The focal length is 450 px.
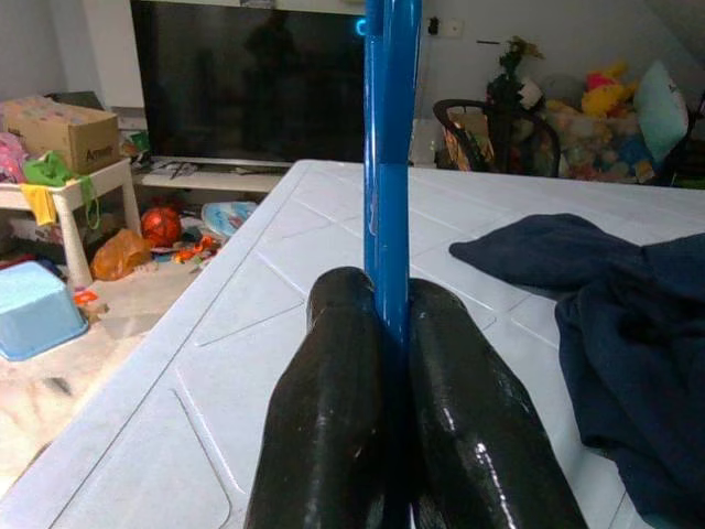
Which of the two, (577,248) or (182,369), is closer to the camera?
(182,369)

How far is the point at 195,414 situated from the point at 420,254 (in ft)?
0.907

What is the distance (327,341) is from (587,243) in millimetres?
420

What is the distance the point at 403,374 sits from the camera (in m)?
0.076

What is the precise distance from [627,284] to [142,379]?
1.023 ft

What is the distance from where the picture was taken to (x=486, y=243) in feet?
1.468

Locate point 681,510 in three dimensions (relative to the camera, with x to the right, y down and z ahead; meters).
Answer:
(0.137, 0.105, 0.188)

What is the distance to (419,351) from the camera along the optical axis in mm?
70

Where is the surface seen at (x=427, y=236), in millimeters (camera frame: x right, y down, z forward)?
(79, -29, 492)

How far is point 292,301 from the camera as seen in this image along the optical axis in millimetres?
347

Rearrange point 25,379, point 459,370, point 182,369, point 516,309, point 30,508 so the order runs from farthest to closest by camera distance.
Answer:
point 25,379
point 516,309
point 182,369
point 30,508
point 459,370

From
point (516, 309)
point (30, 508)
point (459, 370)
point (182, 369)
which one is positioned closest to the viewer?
point (459, 370)

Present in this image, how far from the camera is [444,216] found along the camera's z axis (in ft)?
1.830

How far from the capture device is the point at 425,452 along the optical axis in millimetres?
61

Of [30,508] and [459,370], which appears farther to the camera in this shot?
[30,508]

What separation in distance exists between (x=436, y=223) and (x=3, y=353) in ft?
4.831

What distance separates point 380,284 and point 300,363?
0.021 m

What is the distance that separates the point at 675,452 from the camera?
0.200m

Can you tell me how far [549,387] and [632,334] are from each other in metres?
0.058

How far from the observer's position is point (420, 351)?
69mm

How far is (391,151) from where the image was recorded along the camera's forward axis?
0.085 m

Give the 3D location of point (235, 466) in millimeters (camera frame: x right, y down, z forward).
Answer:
(-56, 95, 208)
